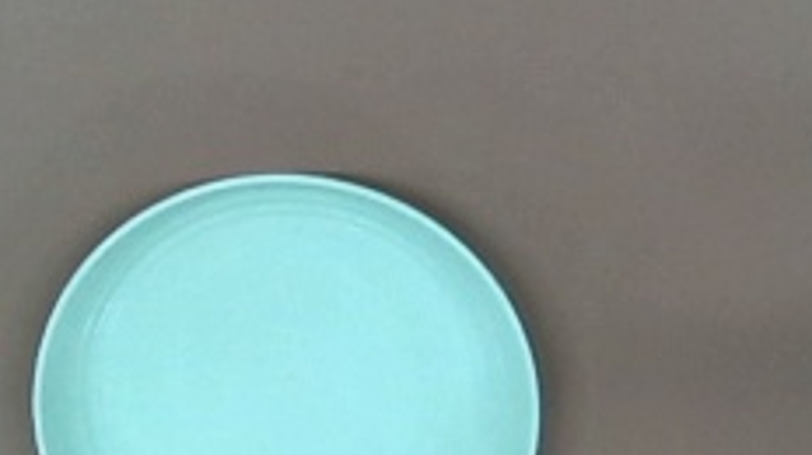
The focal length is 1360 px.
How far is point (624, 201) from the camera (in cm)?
53.5
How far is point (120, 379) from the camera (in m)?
0.546
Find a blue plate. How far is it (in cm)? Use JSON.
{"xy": [285, 383], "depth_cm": 55.1}
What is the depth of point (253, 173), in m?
0.530
